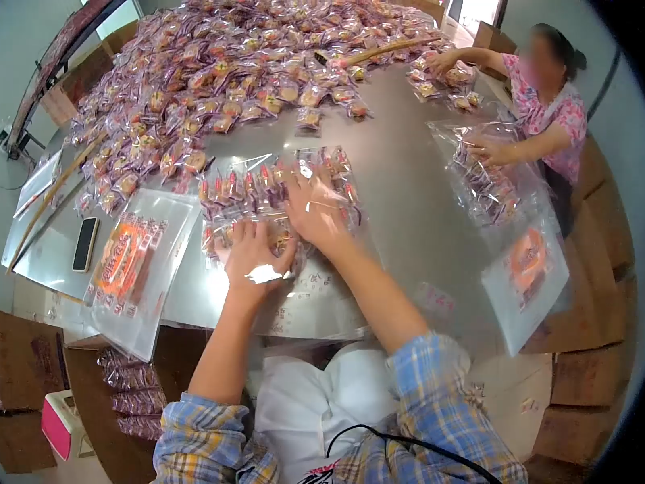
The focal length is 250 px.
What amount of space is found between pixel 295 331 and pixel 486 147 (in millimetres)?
689

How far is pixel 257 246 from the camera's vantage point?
16.09 inches

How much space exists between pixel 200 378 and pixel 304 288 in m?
0.261

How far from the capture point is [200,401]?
0.255 metres

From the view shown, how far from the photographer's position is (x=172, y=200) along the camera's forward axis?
0.534 meters

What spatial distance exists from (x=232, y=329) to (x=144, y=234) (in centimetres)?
38.5

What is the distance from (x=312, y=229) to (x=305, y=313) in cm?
16.6

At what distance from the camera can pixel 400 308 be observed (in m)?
0.326

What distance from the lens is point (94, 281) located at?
42.8cm

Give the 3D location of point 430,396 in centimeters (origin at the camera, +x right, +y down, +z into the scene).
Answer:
(12.8, 17.1, 22.0)

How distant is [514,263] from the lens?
50.0 centimetres

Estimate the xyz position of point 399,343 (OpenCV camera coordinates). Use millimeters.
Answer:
(110, 141, 316)

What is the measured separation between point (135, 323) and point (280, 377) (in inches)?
13.57

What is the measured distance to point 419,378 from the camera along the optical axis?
9.71 inches

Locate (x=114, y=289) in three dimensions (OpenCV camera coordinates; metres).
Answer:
(-0.492, 0.117, 0.432)

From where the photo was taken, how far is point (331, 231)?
0.388m

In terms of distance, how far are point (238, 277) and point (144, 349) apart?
0.303m

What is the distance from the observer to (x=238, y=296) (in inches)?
13.67
